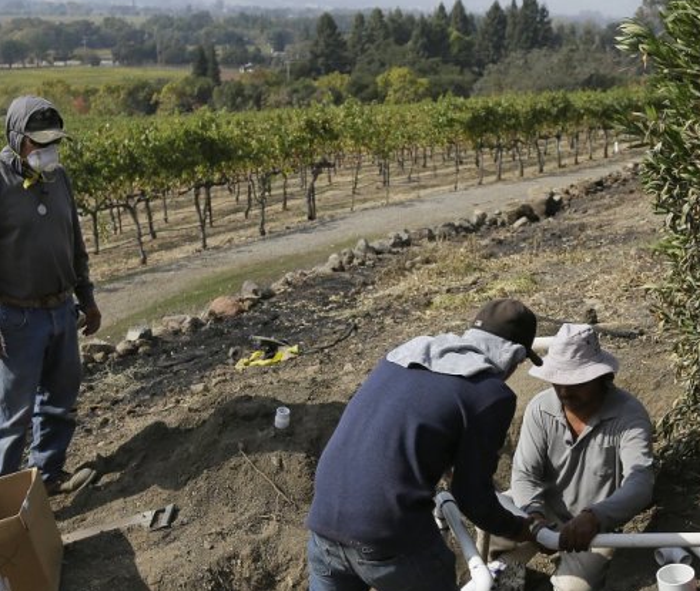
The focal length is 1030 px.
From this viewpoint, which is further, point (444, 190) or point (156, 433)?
point (444, 190)

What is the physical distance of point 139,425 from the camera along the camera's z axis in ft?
23.6

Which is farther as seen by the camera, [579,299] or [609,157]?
[609,157]

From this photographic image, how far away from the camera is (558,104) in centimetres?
3918

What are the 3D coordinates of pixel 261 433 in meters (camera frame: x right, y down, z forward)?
(-0.55, 0.87, 6.45)

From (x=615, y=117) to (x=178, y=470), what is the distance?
129 inches

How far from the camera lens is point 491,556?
5119mm

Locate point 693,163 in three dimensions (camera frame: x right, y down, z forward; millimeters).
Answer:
(1604, -620, 4754)

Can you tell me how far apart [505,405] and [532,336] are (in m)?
0.36

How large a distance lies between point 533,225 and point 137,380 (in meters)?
8.65

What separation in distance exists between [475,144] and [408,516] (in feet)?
110

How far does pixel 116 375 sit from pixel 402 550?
5307 millimetres

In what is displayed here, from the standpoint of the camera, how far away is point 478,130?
35.5 metres

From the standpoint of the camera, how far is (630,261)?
10.7 metres

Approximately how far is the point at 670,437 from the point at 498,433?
84.8 inches

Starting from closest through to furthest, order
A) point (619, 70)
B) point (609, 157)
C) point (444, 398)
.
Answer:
1. point (444, 398)
2. point (609, 157)
3. point (619, 70)

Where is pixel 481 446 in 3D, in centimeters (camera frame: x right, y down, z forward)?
(47, 55, 368)

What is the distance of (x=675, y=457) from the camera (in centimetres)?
538

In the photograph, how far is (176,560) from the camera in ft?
17.9

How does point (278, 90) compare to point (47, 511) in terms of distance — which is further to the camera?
point (278, 90)

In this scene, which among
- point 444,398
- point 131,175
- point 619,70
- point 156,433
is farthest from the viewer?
point 619,70

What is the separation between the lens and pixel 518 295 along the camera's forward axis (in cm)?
977

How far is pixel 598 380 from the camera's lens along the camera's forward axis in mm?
4658
